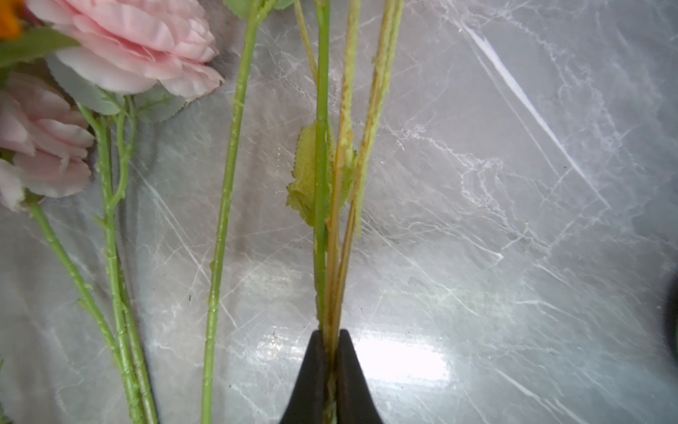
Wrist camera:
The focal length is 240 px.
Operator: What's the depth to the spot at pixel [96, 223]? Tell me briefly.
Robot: Close to 15.0 centimetres.
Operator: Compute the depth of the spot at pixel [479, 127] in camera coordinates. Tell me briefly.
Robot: Close to 14.3 centimetres.
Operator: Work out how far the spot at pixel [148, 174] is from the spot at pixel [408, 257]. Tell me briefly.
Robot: Best guess: 16.8 centimetres.
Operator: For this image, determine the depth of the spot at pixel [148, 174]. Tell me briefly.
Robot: Depth: 14.8 centimetres.
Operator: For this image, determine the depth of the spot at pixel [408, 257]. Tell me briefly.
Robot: Maybe 14.6 centimetres.
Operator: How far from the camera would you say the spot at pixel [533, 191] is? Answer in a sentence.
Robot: It's 14.3 centimetres away.
